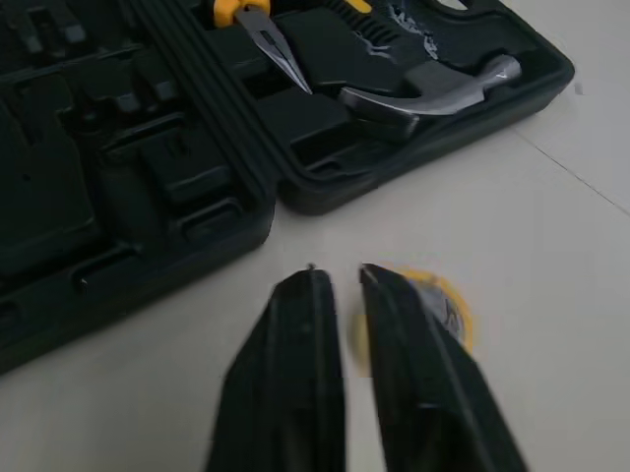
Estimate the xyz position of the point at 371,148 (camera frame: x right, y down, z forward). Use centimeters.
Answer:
(2.7, -4.5, 19.7)

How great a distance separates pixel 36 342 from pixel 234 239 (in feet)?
0.26

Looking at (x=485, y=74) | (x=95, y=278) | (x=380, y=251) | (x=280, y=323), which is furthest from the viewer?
(x=485, y=74)

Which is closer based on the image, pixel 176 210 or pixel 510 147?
pixel 176 210

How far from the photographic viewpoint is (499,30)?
248 millimetres

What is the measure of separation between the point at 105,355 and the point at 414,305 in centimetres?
13.5

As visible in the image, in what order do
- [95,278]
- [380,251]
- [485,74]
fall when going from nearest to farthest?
[95,278]
[380,251]
[485,74]

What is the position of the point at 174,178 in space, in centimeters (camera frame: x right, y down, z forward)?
(-6.3, -2.6, 16.9)

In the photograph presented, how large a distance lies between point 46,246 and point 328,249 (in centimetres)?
11.8

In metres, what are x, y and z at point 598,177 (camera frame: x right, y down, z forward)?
(0.169, -0.036, 0.230)

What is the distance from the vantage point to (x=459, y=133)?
203 millimetres

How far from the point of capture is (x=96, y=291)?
0.14 metres

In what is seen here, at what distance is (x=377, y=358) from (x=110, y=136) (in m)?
0.17

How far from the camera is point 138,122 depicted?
0.627 ft

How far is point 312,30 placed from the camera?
0.729 feet

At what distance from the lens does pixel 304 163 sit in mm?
185

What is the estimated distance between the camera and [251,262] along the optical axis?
0.18 meters

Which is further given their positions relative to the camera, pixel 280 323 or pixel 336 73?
pixel 336 73

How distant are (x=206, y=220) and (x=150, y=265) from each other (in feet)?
0.11

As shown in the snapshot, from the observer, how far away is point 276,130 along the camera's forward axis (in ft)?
0.60

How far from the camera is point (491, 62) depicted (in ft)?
0.76

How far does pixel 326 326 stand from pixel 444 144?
6.36 inches

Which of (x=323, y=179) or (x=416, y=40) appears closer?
(x=323, y=179)
